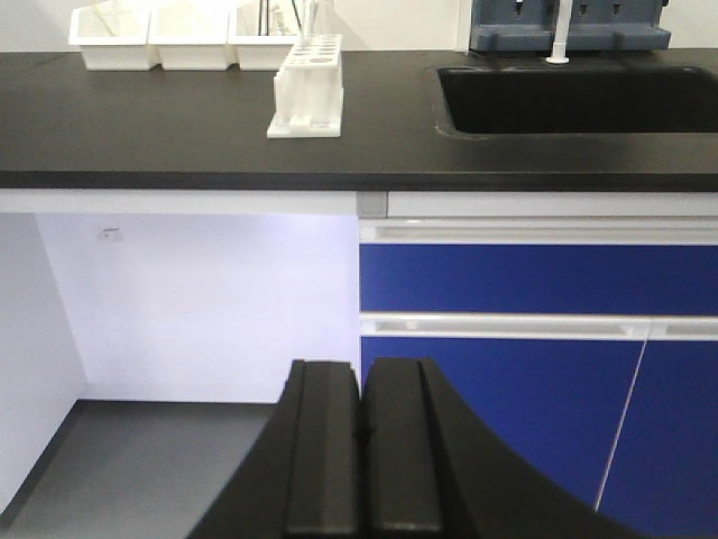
> distance from the surface at [270, 142] to the surface at [184, 35]?
About 0.597 meters
> distance from the surface at [49, 340] to the surface at [307, 463]?
About 1.278 meters
> distance from the surface at [611, 84] to the surface at [340, 309]?
About 0.702 meters
